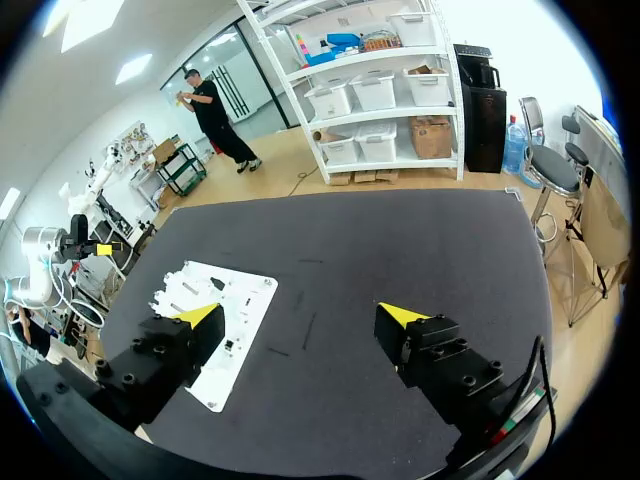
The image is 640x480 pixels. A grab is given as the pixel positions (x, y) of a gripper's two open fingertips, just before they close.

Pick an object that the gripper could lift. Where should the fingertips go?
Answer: [[248, 329], [268, 283]]

